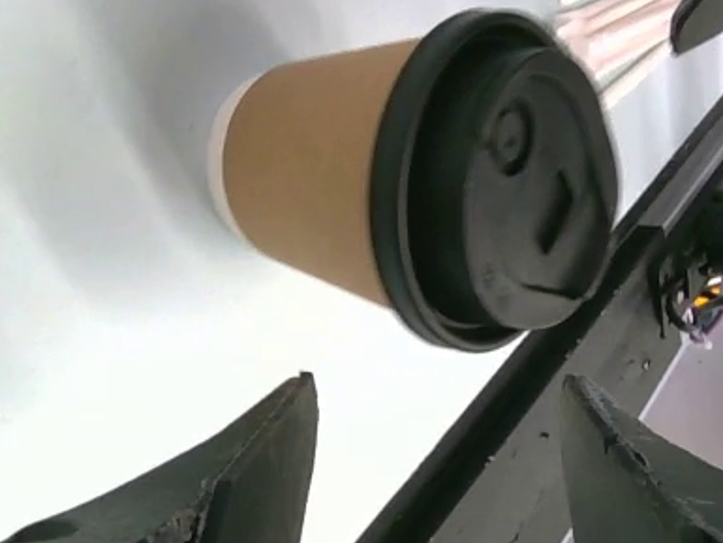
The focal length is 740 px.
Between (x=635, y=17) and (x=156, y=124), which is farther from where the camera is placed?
(x=635, y=17)

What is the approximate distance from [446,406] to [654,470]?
26.0 centimetres

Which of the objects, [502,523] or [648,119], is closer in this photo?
[502,523]

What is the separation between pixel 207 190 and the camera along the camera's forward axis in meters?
0.234

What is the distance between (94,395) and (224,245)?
0.060 meters

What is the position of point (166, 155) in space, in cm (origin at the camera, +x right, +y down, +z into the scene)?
(-5.6, -3.3, 22.2)

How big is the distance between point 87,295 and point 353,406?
0.404 ft

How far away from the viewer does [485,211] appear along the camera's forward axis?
0.541 feet

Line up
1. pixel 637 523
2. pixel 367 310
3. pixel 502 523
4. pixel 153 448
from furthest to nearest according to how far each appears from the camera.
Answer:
1. pixel 502 523
2. pixel 367 310
3. pixel 153 448
4. pixel 637 523

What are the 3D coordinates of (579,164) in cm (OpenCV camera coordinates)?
(5.8, -2.9, 19.3)

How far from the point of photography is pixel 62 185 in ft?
0.661

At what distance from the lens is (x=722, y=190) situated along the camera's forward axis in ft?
1.838

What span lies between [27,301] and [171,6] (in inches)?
3.54

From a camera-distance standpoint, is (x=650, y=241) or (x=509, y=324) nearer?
(x=509, y=324)

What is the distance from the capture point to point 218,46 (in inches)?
8.99

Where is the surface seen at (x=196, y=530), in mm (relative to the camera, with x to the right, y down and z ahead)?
(-18, 28, 81)

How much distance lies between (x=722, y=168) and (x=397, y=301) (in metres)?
0.494

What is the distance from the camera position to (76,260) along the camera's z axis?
8.14 inches

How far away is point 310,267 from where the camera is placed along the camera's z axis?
0.662 ft

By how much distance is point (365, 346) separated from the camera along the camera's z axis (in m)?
0.298

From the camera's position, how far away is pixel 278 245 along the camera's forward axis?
0.690 ft

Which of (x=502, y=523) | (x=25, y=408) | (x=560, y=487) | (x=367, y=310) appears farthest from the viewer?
(x=560, y=487)

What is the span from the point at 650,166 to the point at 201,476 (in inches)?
17.62
